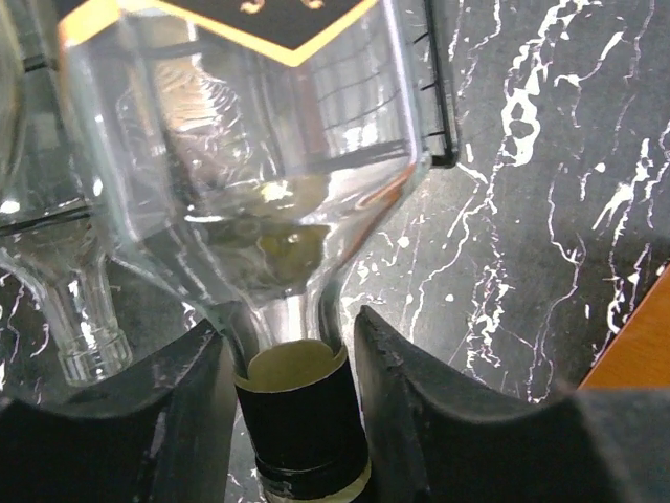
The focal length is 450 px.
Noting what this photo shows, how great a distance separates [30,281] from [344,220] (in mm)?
157

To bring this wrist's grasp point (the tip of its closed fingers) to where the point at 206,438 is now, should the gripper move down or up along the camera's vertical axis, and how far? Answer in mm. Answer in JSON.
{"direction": "down", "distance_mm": 23}

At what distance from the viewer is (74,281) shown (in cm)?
18.8

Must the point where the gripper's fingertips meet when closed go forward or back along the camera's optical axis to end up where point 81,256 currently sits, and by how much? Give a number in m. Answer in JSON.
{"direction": "forward", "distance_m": 0.040}

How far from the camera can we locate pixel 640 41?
0.28 metres

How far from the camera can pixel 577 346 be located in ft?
1.05

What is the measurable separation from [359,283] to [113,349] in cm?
13.9

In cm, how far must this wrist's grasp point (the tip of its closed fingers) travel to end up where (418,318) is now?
15.4

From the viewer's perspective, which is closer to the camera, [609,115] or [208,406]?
[208,406]

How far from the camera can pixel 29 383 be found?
24.0 cm

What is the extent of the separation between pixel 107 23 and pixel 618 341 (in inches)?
13.92

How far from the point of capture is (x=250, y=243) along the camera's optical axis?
96 mm

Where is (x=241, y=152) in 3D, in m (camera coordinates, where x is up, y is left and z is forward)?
(0.020, 0.019, 0.090)

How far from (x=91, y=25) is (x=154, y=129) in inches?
0.81

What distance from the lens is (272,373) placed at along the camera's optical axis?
107 millimetres

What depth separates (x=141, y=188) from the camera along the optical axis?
8.9cm

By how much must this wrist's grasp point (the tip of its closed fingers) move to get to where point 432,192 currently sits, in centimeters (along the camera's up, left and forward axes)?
(5.4, -7.0, 12.4)

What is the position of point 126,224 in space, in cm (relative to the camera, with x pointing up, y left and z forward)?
(0.5, 4.3, 9.0)

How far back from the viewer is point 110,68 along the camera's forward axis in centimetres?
8.1

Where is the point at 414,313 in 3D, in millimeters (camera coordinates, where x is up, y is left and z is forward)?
(-39, -49, 286)

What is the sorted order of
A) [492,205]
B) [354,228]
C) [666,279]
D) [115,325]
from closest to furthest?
[354,228] < [115,325] < [492,205] < [666,279]

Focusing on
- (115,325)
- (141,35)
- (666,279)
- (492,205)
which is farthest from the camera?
(666,279)

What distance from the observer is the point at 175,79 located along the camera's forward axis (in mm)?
84

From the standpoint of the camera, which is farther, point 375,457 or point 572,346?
point 572,346

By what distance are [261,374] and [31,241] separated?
13.5cm

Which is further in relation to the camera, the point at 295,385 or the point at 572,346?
the point at 572,346

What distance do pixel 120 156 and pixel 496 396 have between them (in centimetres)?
8.2
